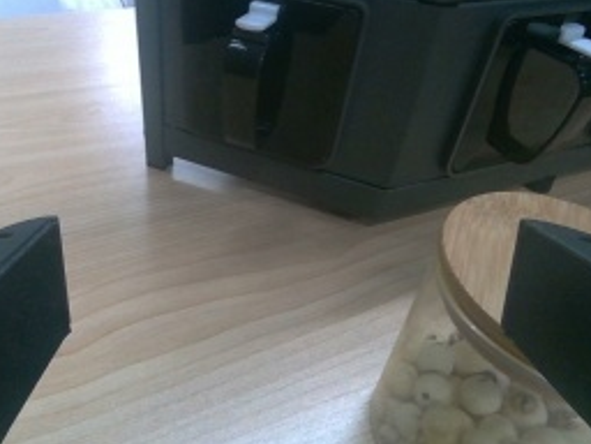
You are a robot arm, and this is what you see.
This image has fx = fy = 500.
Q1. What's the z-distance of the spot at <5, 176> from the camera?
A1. 25.0 cm

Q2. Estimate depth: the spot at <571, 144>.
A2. 27.6 cm

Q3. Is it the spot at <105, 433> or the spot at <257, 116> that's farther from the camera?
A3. The spot at <257, 116>

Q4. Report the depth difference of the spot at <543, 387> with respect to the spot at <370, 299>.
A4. -11.5 cm

